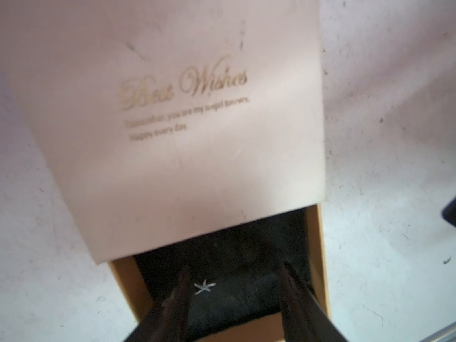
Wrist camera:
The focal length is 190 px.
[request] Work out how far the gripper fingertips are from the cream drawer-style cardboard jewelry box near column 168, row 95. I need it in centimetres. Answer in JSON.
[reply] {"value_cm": 8.2}
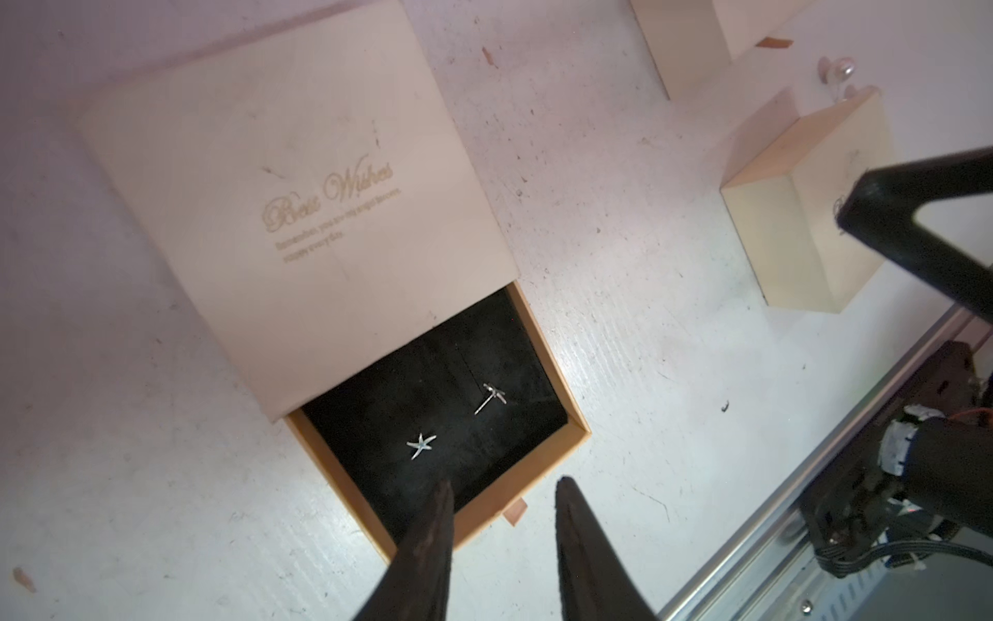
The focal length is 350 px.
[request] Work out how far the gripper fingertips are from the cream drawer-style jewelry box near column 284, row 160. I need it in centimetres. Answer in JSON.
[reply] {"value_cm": 10.9}
